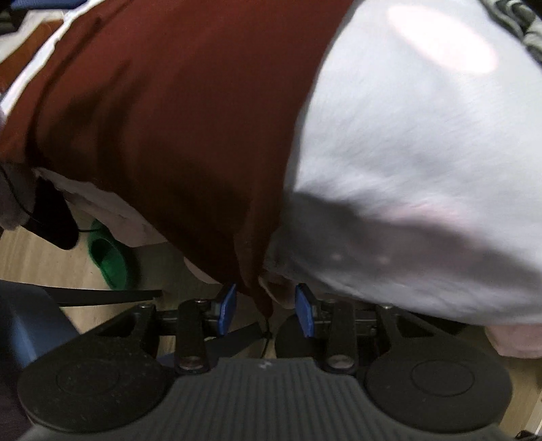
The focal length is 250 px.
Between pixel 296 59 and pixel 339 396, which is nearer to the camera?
pixel 339 396

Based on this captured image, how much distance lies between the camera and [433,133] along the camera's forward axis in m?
0.063

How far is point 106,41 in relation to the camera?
0.346 feet

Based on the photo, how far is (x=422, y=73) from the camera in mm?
67

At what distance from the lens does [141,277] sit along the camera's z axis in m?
0.795

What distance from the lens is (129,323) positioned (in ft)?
0.254

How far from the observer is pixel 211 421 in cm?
3.7

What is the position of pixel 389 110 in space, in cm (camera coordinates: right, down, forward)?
(3.9, -3.8, 6.9)

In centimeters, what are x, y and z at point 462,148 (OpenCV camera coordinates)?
(6.1, -2.6, 5.9)

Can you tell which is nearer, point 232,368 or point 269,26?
point 232,368

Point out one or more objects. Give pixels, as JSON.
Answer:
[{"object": "maroon garment", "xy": [176, 119]}]

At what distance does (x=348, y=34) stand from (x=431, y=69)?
0.036m

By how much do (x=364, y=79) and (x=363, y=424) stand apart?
0.317 ft

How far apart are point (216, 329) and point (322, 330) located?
4.1 cm

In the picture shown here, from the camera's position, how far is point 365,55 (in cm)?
7.3

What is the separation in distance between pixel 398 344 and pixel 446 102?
80mm

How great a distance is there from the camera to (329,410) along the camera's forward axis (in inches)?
1.57

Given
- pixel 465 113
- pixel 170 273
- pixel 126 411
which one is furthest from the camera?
pixel 170 273
